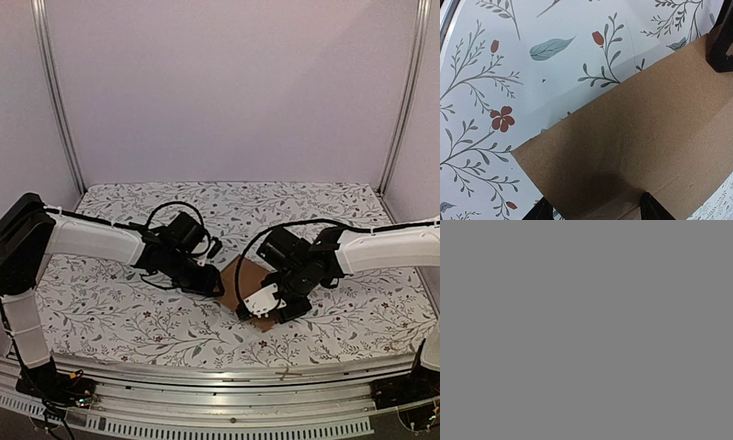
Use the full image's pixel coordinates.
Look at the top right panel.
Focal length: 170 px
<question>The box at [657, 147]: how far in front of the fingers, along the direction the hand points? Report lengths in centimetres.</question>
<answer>0.9 cm forward.</answer>
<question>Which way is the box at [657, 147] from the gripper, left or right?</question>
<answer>Should be right.</answer>
